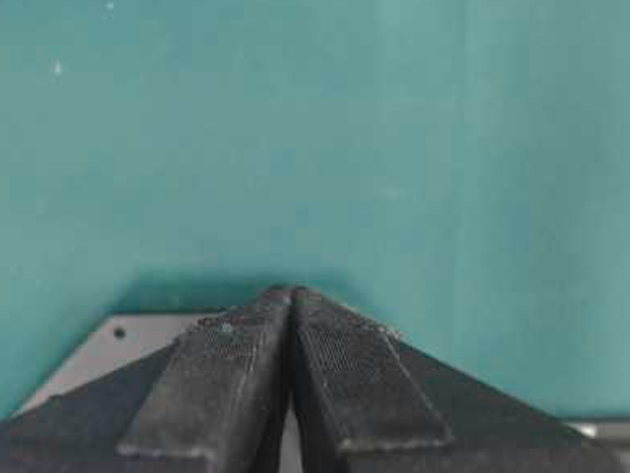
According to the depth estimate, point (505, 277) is 43.6 centimeters from the camera.
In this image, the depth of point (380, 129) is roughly 41.9 centimeters.
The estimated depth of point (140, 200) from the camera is 42.0 centimeters.
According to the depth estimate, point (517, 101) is 42.0 centimeters from the camera.
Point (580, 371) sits 44.6 centimeters from the camera.
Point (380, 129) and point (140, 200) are 10.2 centimeters apart.
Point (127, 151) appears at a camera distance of 41.5 centimeters.
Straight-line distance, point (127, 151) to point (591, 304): 20.4 centimeters.
